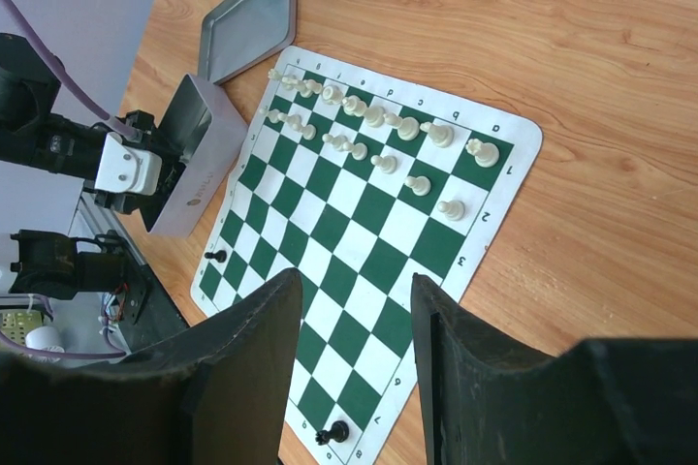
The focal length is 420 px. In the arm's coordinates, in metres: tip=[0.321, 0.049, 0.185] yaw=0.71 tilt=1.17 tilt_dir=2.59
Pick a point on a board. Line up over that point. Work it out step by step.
Board: pixel (322, 215)
Going straight down, the gripper lands at: (511, 293)
Offset right in the picture: about -0.181 m
Offset up in the picture: about 0.081 m
Picture right, in the arm's axes = (cos(yaw), sin(yaw)) = (cos(0.71), sin(0.71)) = (0.758, 0.652)
Picture up, in the arm's axes = (-sin(yaw), cos(yaw)) = (-0.652, 0.758)
Move = offset right * picture right + offset up * picture up = -0.181 * (0.758, 0.652) + 0.081 * (-0.652, 0.758) = (-0.190, -0.057) m
Target = tip + move = (0.321, 0.049) + (-0.190, -0.057) = (0.131, -0.008) m
Distance to move = sqrt((-0.190)^2 + (-0.057)^2) = 0.198 m
Lined up to begin with (within 0.02 m)? 0.198 >= 0.02, so no
